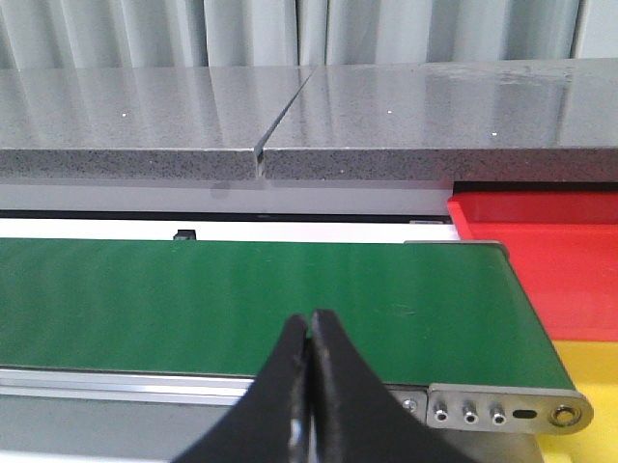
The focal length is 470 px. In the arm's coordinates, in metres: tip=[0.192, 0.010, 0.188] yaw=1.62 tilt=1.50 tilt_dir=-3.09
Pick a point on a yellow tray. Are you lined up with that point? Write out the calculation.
Yellow tray: pixel (591, 362)
Spot straight below the gripper: below the image
Gap right in the image ~ 0.185 m
Gap up in the image ~ 0.170 m
Image right, in the arm's axes = (cos(yaw), sin(yaw)) = (cos(1.62), sin(1.62)) = (-0.049, 0.999)
Image up, in the arm's axes = (-sin(yaw), cos(yaw)) = (-0.999, -0.049)
Move = gap right * image right + gap up * image up = 0.185 * (-0.049, 0.999) + 0.170 * (-0.999, -0.049) = (-0.179, 0.176) m
Goal = tip + move = (0.192, 0.010) + (-0.179, 0.176) = (0.013, 0.186) m
Length of the move = sqrt((-0.179)**2 + 0.176**2) = 0.251 m
Lined up (within 0.02 m)? 0.251 >= 0.02, so no
